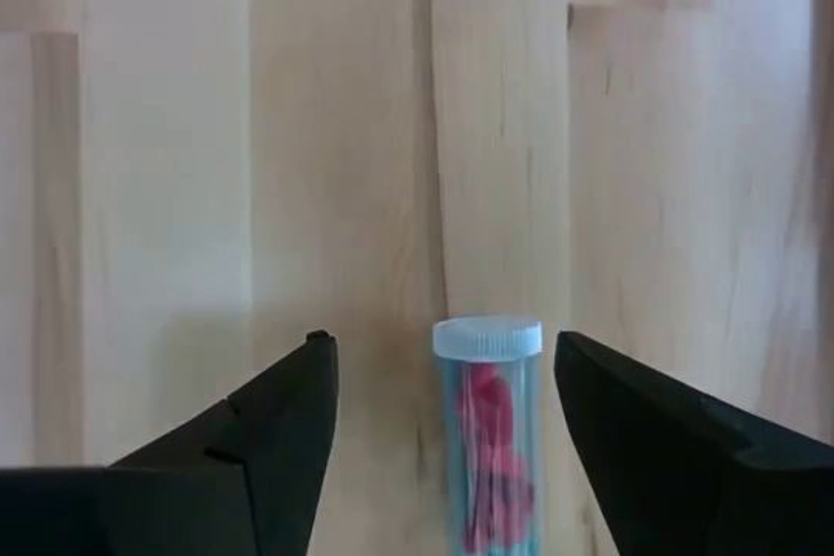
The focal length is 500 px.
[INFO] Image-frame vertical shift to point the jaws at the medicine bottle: Down.
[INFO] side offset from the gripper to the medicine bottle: 0.8 cm right.
